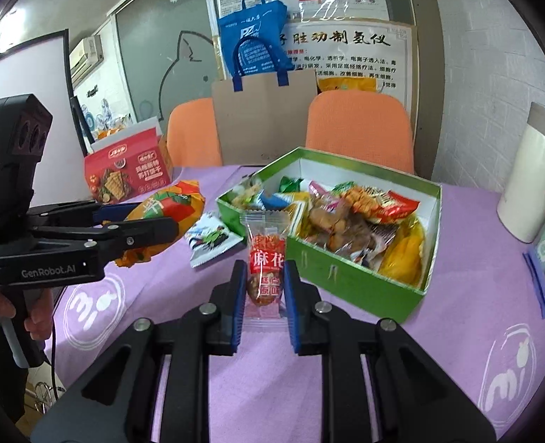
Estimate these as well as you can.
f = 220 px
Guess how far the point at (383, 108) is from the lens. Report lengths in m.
0.553 meters
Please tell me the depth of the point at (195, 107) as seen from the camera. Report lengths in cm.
86.4 centimeters
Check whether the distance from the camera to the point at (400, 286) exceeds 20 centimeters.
No
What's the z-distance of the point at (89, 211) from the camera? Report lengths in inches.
5.2 inches
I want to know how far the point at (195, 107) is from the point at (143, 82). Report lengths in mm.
687 millimeters
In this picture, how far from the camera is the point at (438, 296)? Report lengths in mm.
198 millimeters
